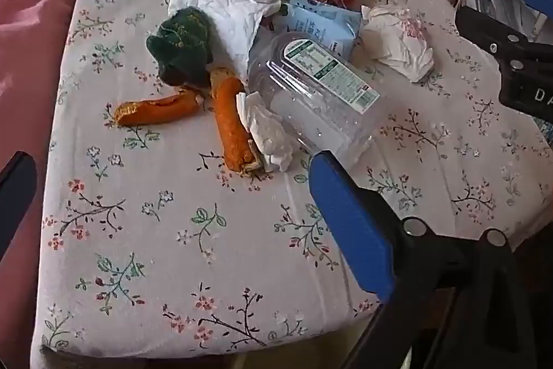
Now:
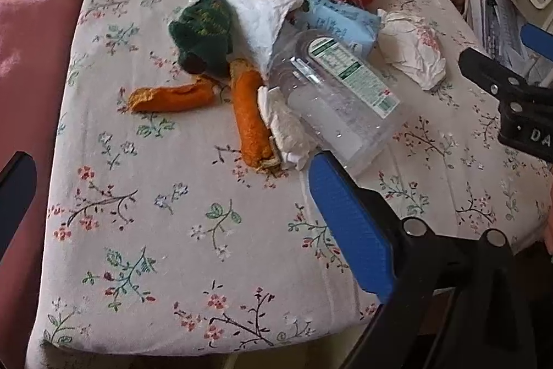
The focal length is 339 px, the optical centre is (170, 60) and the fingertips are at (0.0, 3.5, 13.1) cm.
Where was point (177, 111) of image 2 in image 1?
[161, 122]
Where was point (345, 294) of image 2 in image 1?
[335, 292]
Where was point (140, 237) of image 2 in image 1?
[129, 243]
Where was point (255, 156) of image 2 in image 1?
[237, 160]
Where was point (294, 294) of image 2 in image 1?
[283, 293]
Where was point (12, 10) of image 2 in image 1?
[3, 37]
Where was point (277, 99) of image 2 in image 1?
[256, 103]
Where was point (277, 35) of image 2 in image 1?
[253, 41]
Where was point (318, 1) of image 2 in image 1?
[297, 4]
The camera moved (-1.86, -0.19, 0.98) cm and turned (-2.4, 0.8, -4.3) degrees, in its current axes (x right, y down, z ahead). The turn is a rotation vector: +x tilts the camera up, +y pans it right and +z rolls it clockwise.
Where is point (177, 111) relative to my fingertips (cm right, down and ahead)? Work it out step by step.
Same point in image 1: (161, 122)
Lens distortion: small
With the camera's turn undone = (161, 122) rotated by (2.4, -0.8, 4.3) degrees = (152, 106)
Disparity in x = 152 - 177 = -25 px
Pixels from centre = 152 - 170 = -18 px
Depth = (focal length × move right - pixels from centre × move ahead) / disparity = (339 × (-1.86) - (-18) × 0.98) / (-25) = (-630.54 - (-17.64)) / (-25) = -612.9 / (-25) = 24.5 cm
Right of the camera = (x - centre x) × depth / focal length = (177 - 170) × 24.5 / 339 = 0.5 cm
Down from the camera = (y - centre y) × depth / focal length = (111 - 60) × 24.5 / 339 = 3.7 cm
From the fingertips = (right, down, depth) - fingertips = (0.5, 3.7, 24.5) - (0.0, 3.5, 13.1) = (0.5, 0.2, 11.4) cm
Between the fingers? no
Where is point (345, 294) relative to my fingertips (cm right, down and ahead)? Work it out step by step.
Same point in image 1: (335, 292)
Lens distortion: too large to triangulate
Estimated depth ≈ 14.9 cm
Right of the camera ≈ 10.7 cm
Down from the camera ≈ 14.3 cm
From the fingertips = (right, down, depth) - fingertips = (10.7, 14.3, 14.9) - (0.0, 3.5, 13.1) = (10.7, 10.8, 1.8) cm
Between the fingers? no
